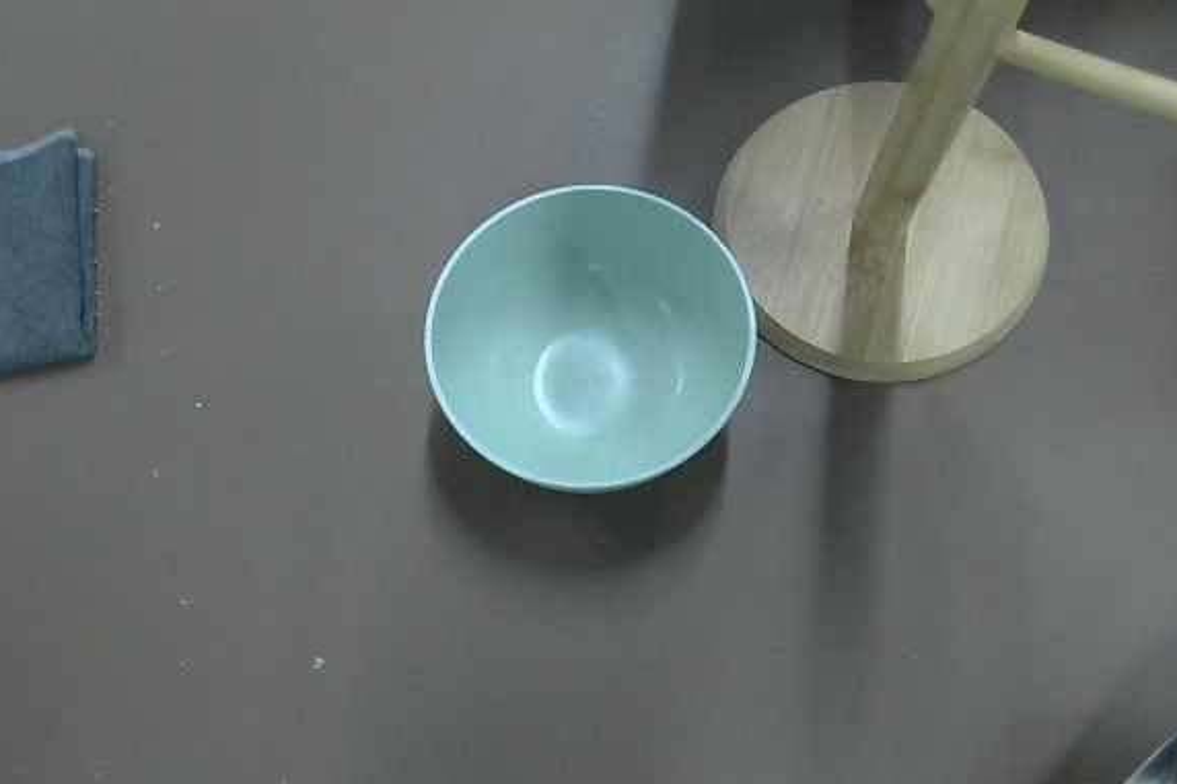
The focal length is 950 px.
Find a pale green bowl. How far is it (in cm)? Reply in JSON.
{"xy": [591, 317], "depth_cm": 43.0}
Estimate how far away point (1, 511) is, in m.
0.44
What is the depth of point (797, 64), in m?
0.47
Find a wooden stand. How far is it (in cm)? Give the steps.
Position in the image: (879, 217)
Endpoints: (840, 87), (1042, 268)
Span in the image = sqrt((1042 - 840)^2 + (268 - 87)^2) = 271 px
Real span: about 12.6 cm
Depth = focal length * real span / span in the image = 950 * 12.6 / 271 = 44.2 cm
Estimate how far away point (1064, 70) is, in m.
0.29
